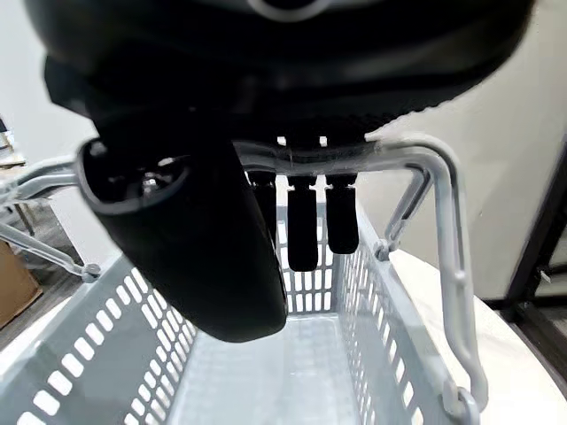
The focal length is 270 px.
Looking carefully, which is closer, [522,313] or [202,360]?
[202,360]

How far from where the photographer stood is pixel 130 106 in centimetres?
5.2

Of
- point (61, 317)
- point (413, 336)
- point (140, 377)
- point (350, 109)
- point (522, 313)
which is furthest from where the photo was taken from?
point (522, 313)

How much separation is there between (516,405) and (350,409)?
171mm

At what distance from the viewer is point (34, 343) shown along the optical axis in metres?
0.18

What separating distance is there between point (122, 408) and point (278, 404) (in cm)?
16.4

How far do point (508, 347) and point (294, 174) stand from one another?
40.1 centimetres

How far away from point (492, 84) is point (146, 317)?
72.0cm

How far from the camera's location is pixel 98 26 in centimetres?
4.2

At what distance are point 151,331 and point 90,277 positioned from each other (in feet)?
0.33

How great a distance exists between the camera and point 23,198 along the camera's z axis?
0.12m

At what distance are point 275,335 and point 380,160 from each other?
0.36 m

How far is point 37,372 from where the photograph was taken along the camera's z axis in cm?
17.4

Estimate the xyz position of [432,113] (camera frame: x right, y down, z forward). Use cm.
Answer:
(31.4, -22.6, 55.9)

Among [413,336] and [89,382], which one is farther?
[89,382]

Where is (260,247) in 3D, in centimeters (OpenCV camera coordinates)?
(-0.6, 0.7, 7.0)

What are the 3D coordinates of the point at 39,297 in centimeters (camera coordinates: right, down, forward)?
(-116.9, 36.3, 127.6)

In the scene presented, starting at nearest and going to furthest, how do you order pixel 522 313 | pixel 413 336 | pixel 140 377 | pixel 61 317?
pixel 413 336 < pixel 61 317 < pixel 140 377 < pixel 522 313

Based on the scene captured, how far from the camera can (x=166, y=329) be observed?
0.33 metres

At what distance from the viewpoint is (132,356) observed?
258 mm

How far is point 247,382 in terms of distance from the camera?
0.34 metres

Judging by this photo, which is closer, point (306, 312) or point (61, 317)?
point (61, 317)

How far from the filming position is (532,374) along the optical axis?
0.30 meters
